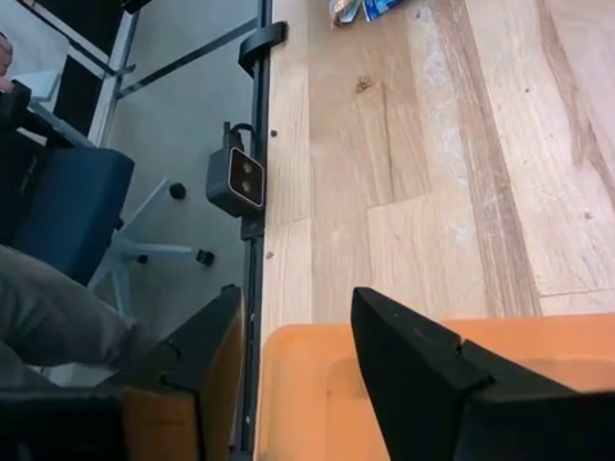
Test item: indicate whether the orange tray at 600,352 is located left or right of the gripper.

Right.

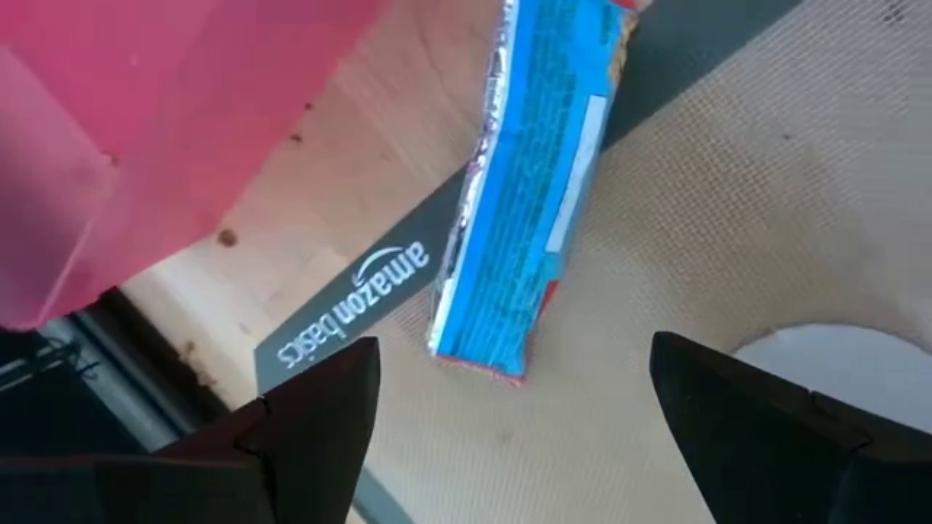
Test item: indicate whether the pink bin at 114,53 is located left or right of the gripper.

Left.

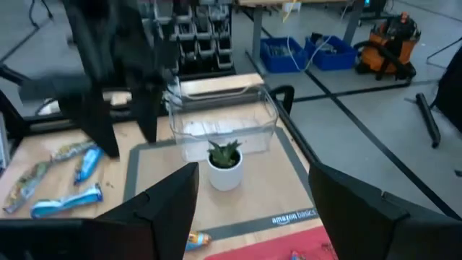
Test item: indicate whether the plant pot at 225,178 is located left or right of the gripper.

Left.

